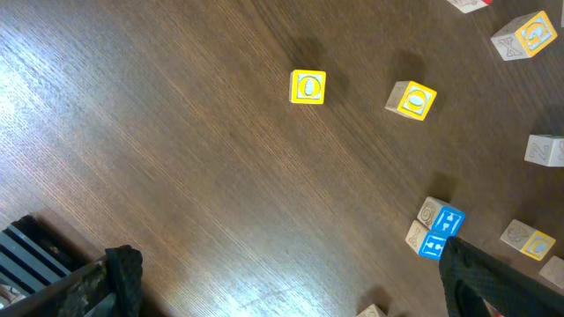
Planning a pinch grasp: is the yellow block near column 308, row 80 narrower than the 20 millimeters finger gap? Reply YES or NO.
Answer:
NO
